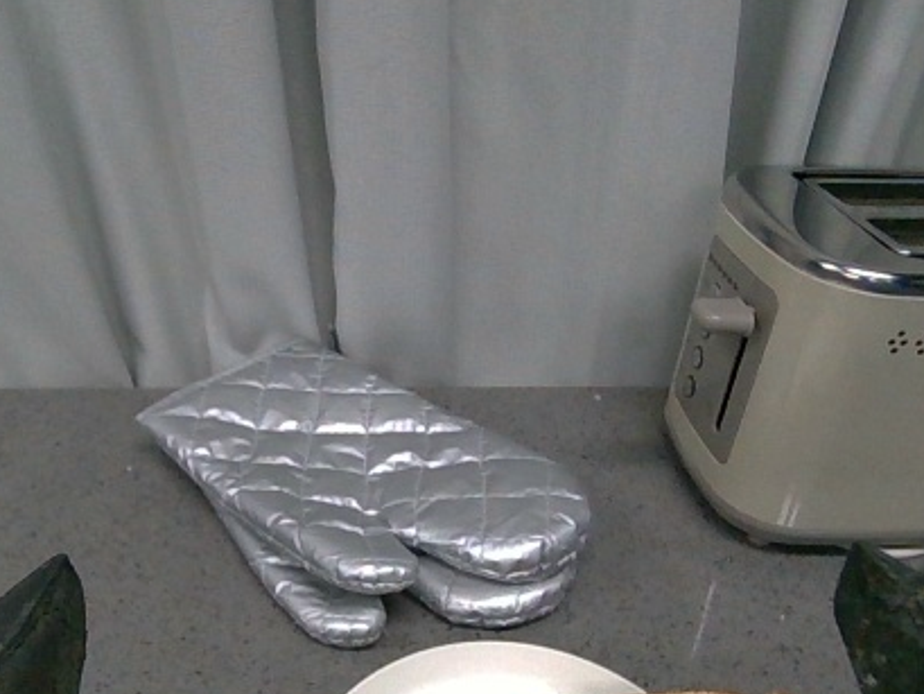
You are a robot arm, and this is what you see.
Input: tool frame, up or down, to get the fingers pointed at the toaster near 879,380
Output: Down.
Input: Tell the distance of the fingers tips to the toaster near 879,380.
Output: 0.439 metres.
